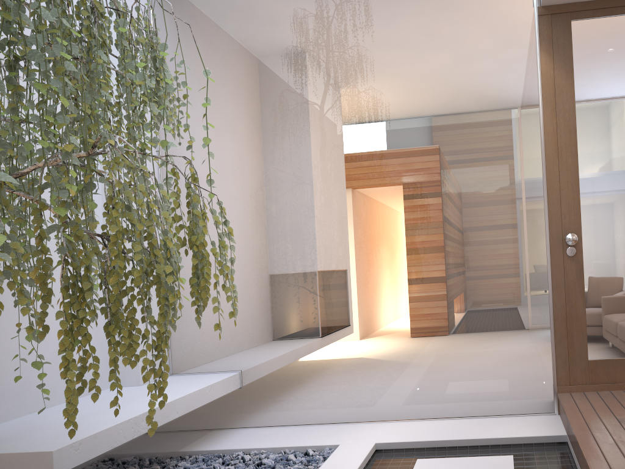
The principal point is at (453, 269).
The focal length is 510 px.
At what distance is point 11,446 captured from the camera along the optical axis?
2114mm

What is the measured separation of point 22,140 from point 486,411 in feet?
8.82

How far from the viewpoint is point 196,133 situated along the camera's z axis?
347 cm

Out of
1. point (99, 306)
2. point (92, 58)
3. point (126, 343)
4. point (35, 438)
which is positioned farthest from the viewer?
point (99, 306)

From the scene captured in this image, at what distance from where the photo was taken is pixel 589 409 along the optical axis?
9.45 ft

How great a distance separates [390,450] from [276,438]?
78cm

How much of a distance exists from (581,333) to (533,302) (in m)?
0.36

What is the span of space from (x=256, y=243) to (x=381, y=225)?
2.82ft

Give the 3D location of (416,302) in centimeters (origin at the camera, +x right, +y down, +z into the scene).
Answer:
(-26, 22, 335)

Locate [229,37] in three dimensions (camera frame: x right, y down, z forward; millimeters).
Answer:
(-1557, -1552, 3440)

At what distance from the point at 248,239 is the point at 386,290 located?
3.28 ft

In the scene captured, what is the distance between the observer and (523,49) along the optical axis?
3.28 meters

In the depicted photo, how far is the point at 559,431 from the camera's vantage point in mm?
2958

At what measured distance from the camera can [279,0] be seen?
3.40 meters

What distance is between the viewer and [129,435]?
2.42 meters

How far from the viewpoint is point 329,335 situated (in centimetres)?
340

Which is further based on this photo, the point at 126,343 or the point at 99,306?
the point at 99,306

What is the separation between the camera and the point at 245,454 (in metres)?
3.04

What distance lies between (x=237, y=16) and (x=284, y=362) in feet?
7.68

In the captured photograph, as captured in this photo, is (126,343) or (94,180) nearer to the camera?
(126,343)

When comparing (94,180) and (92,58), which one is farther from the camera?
(94,180)

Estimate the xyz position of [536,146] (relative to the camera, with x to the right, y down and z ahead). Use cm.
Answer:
(49, -78, 328)

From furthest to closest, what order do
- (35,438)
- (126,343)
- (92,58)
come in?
(35,438), (92,58), (126,343)
